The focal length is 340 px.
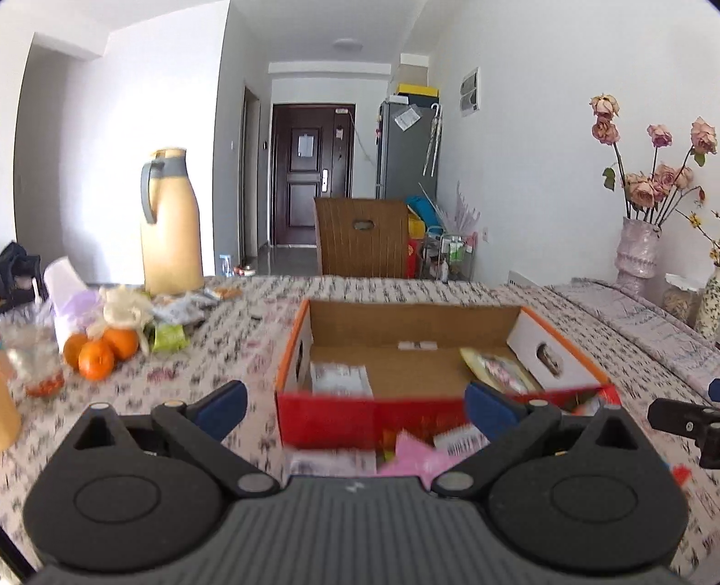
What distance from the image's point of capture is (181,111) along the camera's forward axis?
2.29 meters

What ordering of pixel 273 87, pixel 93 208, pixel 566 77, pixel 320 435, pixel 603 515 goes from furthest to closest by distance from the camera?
1. pixel 273 87
2. pixel 93 208
3. pixel 566 77
4. pixel 320 435
5. pixel 603 515

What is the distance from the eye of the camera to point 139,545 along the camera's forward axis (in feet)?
0.11

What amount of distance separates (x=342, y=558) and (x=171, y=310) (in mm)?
525

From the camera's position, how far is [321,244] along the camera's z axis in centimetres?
127.5

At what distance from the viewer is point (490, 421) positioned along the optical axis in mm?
111

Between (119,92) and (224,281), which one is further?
(119,92)

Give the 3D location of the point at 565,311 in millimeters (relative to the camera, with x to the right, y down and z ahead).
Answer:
(460, 41, 667)

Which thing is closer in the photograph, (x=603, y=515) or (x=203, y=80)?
(x=603, y=515)

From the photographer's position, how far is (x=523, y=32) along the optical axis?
4.227 ft

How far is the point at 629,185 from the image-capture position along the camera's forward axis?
60.3 centimetres

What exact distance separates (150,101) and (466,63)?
2.64 m

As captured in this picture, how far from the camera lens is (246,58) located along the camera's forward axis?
2.87m

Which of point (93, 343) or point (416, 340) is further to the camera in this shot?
point (416, 340)

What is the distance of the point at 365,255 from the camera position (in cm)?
134.3

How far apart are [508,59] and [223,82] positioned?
2.27 metres

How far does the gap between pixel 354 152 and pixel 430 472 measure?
4845 millimetres

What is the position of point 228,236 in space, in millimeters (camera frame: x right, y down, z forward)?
(-1275, -549, 3115)

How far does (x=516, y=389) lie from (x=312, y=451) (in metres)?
0.23

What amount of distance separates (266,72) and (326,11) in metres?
1.70

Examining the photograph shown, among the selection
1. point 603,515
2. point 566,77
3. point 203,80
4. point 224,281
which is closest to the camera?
point 603,515

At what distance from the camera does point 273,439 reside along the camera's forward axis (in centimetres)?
29.3

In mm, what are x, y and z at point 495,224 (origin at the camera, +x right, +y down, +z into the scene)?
(809, -405, 1900)
